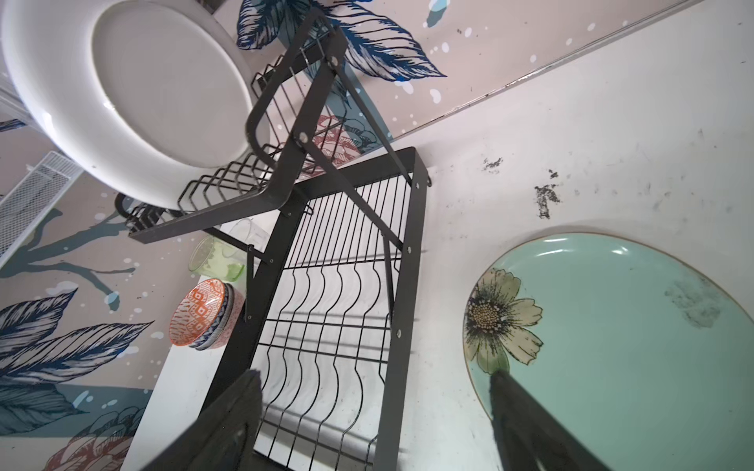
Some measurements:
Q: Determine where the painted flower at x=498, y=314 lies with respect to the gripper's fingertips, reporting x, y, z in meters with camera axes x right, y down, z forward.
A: (0.130, 0.031, 0.183)
